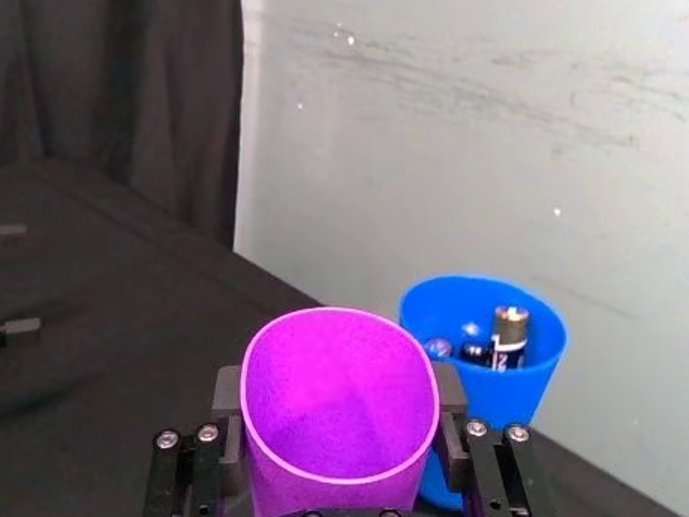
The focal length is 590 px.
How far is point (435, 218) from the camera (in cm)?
79.0
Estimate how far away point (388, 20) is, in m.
0.76
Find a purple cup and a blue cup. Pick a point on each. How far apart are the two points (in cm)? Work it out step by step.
Purple cup: pixel (339, 385), depth ≈ 16.9 cm
Blue cup: pixel (451, 307), depth ≈ 25.7 cm
Difference across the image ≈ 5.6 cm
Depth difference = 25.7 − 16.9 = 8.8 cm
Total distance = √(difference across the image² + depth difference²) = √(5.6² + 8.8²) = 10.4 cm
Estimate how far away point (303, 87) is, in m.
0.90
